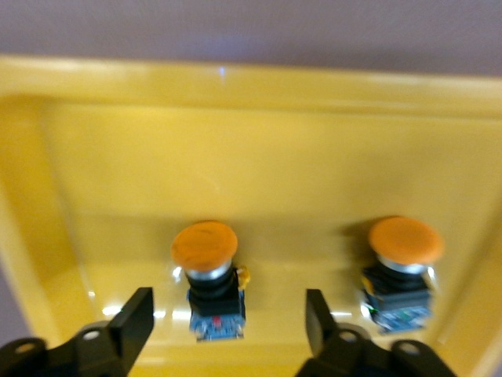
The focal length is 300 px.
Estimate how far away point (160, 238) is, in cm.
20.3
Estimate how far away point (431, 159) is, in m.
0.187
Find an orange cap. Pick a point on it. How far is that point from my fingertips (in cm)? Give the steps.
Where the fingertips would meet: pixel (233, 300), depth ≈ 16.4 cm
Orange cap: pixel (205, 245), depth ≈ 18.3 cm
Ahead = object depth - fingertip depth = 18.3 - 16.4 = 1.9 cm
Right of the fingertips ≈ -1.8 cm
Down from the fingertips ≈ -2.6 cm
Distance = sqrt(ahead^2 + right^2 + down^2) = sqrt(1.9^2 + (-1.8)^2 + (-2.6)^2) = 3.7 cm
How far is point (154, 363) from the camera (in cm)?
26.0
